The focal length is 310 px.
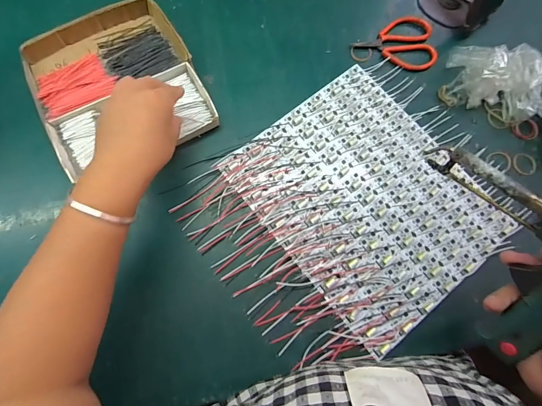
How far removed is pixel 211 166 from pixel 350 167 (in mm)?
174

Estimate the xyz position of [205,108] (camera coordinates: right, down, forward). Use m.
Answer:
(-0.084, -0.121, 0.392)

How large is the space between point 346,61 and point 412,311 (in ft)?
1.083

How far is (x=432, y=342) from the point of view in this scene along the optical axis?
0.352 metres

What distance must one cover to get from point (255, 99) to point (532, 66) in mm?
341

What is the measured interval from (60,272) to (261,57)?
14.01 inches

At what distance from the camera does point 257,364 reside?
1.085 ft

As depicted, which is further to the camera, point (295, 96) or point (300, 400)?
point (295, 96)

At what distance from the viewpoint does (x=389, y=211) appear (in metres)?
0.384

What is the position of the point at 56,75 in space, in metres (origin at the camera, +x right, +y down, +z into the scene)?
(-0.276, -0.164, 0.385)

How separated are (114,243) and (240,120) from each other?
219 millimetres

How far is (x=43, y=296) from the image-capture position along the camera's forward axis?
0.744 ft

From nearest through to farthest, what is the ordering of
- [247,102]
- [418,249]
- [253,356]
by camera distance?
[253,356] < [418,249] < [247,102]

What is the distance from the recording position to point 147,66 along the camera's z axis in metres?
0.398

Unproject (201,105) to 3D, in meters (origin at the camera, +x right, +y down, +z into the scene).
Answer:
(-0.090, -0.125, 0.393)

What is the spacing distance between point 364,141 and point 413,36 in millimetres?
175

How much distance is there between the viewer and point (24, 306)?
8.72 inches

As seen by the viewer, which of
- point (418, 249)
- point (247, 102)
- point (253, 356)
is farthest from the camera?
point (247, 102)

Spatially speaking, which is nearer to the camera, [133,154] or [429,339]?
[133,154]

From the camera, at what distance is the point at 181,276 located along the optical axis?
0.355 m

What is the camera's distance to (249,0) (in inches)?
17.62

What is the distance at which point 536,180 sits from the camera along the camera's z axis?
1.326ft

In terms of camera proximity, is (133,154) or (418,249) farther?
(418,249)
